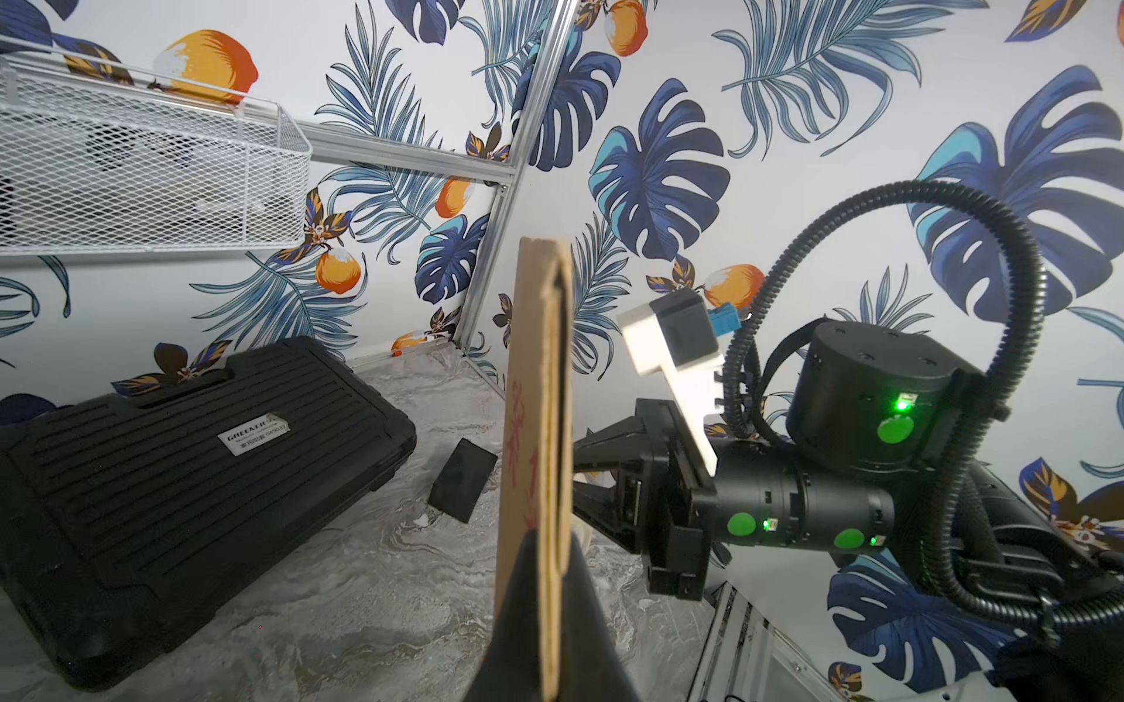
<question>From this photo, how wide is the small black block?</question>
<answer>approximately 0.069 m</answer>
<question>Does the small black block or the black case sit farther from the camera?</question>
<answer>the small black block</answer>
